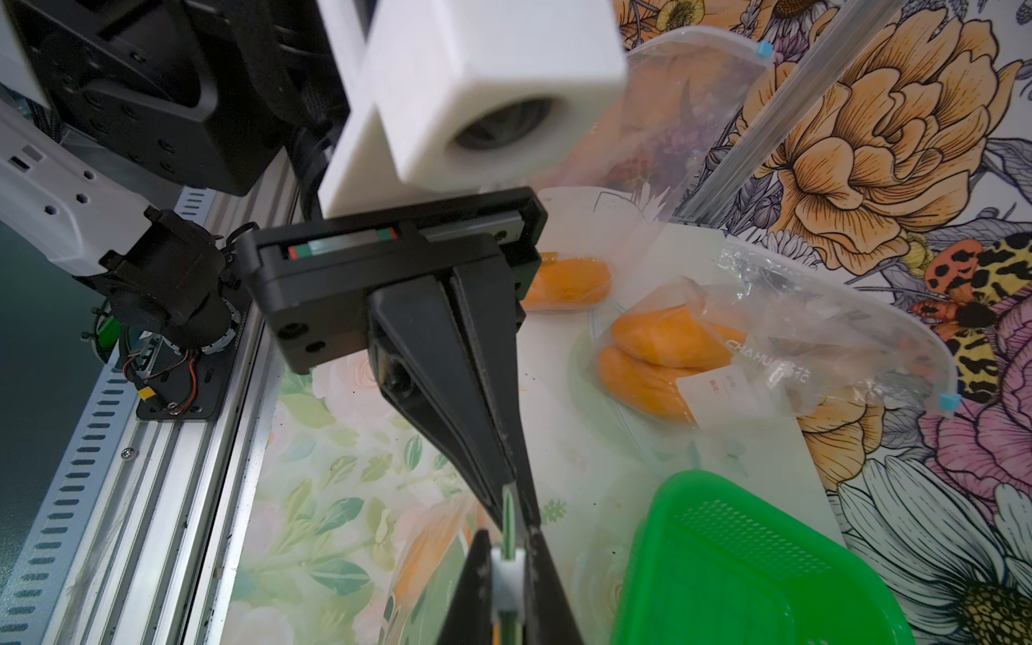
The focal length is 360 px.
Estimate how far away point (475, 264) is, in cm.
11.5
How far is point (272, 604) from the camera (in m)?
0.323
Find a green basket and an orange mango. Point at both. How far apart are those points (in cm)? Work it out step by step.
Green basket: at (736, 574), depth ≈ 40.5 cm
Orange mango: at (643, 386), depth ≈ 43.2 cm
Gap across the image ≈ 21.6 cm
Depth gap = 43.2 − 40.5 = 2.7 cm
Total distance = √(gap across the image² + depth gap²) = √(21.6² + 2.7²) = 21.8 cm
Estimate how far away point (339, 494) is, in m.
0.368
